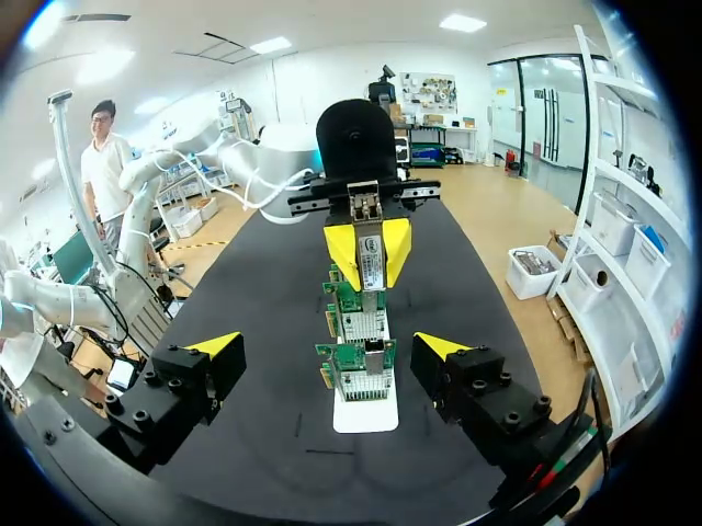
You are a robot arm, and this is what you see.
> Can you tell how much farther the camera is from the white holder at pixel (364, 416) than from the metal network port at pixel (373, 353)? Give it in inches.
~2.9 inches
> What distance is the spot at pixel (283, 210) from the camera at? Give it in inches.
~14.7 inches
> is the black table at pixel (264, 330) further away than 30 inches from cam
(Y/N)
N
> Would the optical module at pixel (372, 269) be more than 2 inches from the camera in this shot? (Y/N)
Y
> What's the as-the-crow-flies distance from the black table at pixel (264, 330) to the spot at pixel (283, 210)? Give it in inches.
~8.2 inches
